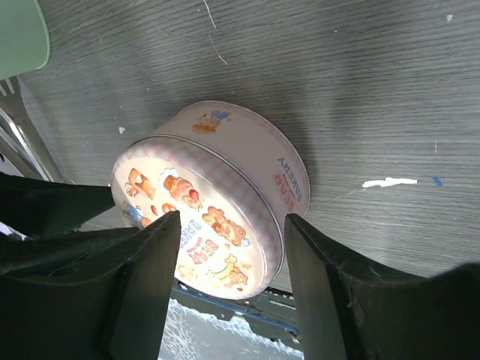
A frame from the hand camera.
Can you tell me the distance from the gripper's fingers to the tin lid @ (230, 254)? Give it in metres. Leave out the unit.

0.047

